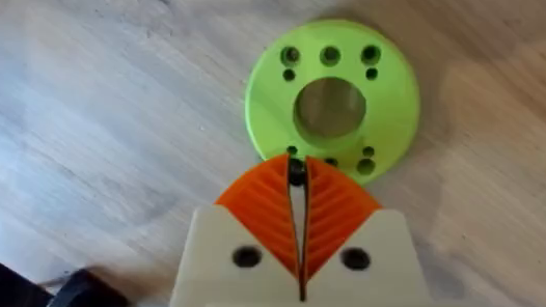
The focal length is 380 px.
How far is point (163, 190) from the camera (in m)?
0.250
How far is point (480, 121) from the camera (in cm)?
21.1
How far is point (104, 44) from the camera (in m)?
0.220
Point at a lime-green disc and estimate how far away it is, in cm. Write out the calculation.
Pixel: (335, 51)
Opposite edges: (251, 75), (418, 118)
Size in pixels = sqrt((418 - 251)**2 + (118 - 75)**2) = 172 px
Real size ~ 8.9 cm
Depth = focal length * real size / size in pixels = 380 * 8.9 / 172 = 19.7 cm
